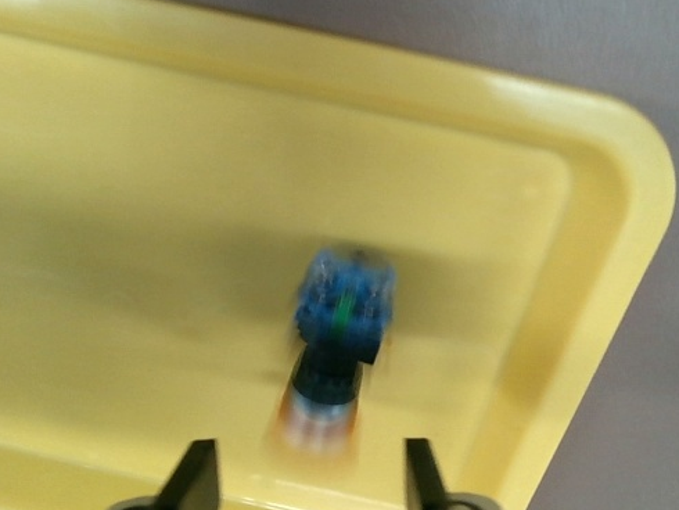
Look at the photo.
the blurred yellow-capped blue-bodied button range from camera:
20.1cm
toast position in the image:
Not in view
point x=366, y=89 vs point x=237, y=107 closest:
Point x=366, y=89
point x=286, y=61 camera depth:
16.8cm
